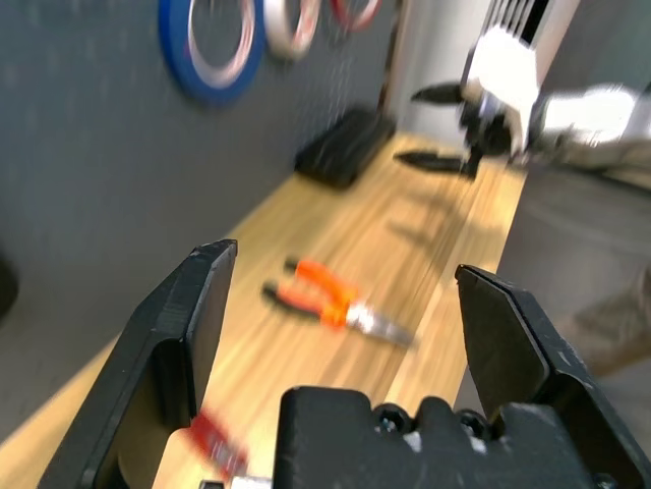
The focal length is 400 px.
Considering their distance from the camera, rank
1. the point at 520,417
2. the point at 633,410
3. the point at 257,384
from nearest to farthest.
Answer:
1. the point at 520,417
2. the point at 257,384
3. the point at 633,410

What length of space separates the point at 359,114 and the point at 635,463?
63.7 centimetres

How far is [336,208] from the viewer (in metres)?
0.536

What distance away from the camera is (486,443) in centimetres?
6.0

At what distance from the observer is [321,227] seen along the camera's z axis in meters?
0.509

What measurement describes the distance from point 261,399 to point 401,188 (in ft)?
1.138

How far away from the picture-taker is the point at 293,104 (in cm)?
46.9

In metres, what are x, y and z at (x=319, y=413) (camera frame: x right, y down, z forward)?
(-0.001, 0.025, 0.061)

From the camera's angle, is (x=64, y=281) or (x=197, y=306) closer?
(x=197, y=306)

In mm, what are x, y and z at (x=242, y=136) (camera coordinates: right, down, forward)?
(-82, -112, 404)

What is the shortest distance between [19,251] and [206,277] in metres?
0.217

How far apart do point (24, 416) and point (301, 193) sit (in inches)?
15.11

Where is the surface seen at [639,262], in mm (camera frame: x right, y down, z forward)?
(974, 47, 1232)

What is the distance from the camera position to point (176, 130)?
1.068 ft

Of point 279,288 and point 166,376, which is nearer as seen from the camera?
point 166,376

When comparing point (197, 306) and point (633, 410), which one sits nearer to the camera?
point (197, 306)

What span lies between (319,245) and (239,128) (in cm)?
16.5

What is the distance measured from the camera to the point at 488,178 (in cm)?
58.3

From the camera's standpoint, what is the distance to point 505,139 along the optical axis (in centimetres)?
39.3

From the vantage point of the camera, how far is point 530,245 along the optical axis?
1.300 meters

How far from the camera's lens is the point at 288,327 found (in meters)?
0.401

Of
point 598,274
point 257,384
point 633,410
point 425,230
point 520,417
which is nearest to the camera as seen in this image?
point 520,417

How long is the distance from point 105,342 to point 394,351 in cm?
25.0
